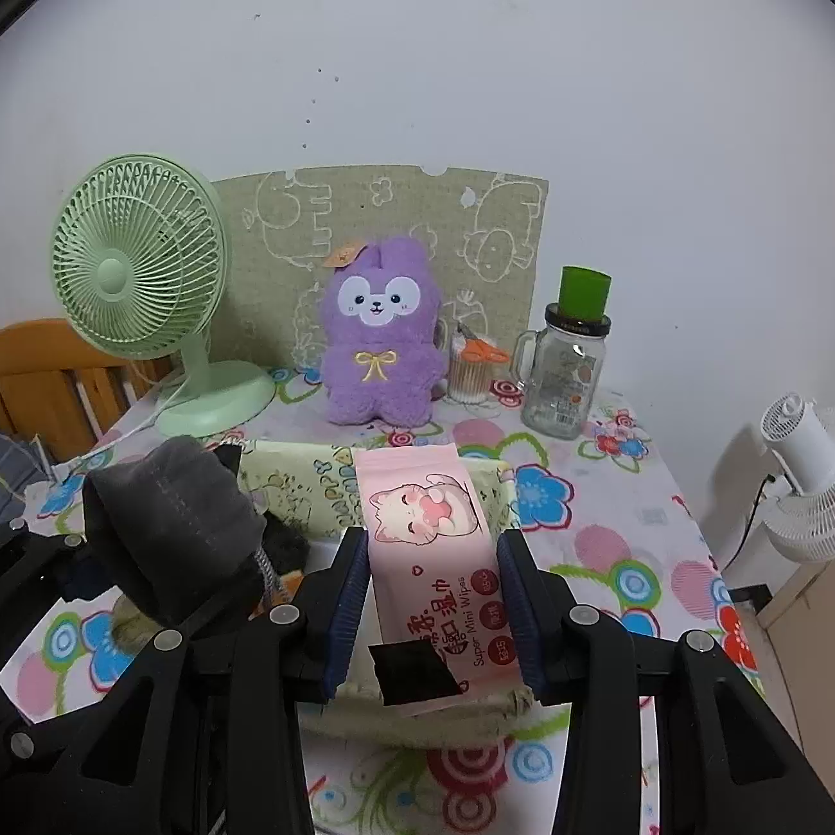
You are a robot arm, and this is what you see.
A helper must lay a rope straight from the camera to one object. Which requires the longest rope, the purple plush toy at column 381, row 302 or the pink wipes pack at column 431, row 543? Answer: the purple plush toy
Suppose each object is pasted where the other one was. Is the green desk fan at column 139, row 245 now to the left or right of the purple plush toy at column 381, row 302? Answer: right
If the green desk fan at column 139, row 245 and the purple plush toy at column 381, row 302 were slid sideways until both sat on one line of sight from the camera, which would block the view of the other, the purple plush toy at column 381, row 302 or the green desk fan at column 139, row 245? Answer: the green desk fan
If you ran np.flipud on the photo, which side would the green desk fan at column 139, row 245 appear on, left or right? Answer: left
